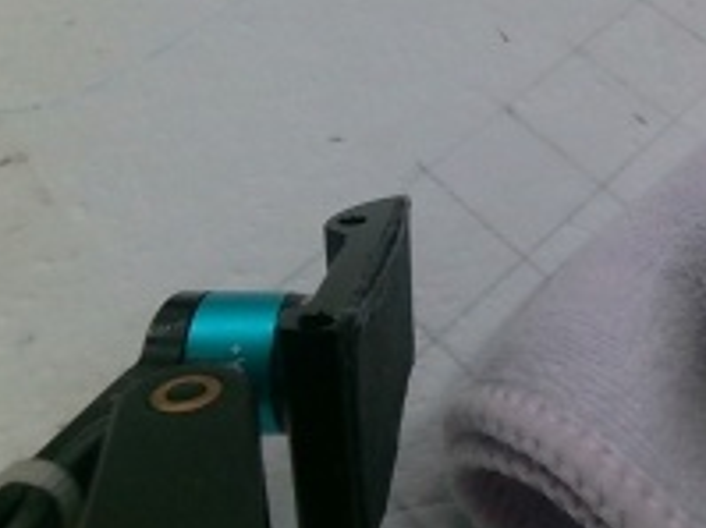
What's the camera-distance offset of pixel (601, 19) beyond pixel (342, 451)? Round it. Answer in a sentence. Pixel (601, 19) is farther from the camera than pixel (342, 451) by 7 centimeters.
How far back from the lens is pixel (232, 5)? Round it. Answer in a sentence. From the lens, pixel (232, 5) is about 16 centimeters away.
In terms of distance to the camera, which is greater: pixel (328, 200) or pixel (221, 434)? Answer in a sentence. Depth comparison of pixel (328, 200) and pixel (221, 434): the farther is pixel (328, 200).
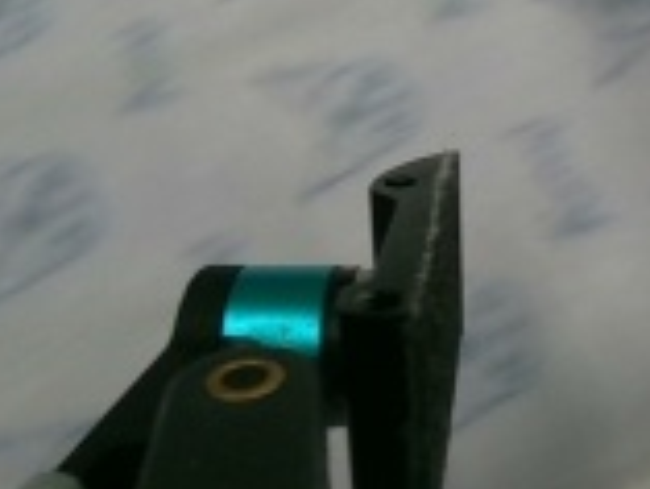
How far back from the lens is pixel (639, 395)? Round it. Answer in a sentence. From the lens, pixel (639, 395) is about 14 centimeters away.
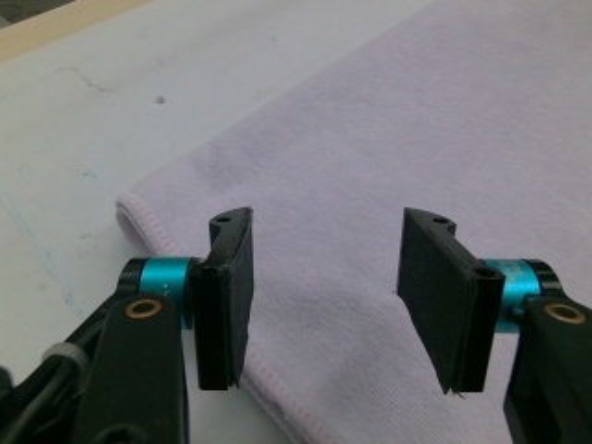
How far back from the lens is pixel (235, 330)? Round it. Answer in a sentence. From the lens, pixel (235, 330) is about 8 centimeters away.
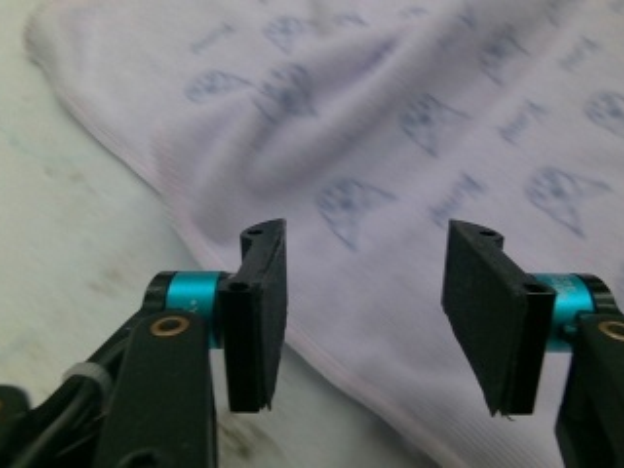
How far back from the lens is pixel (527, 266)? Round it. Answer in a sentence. From the lens, pixel (527, 266) is about 14 centimeters away.
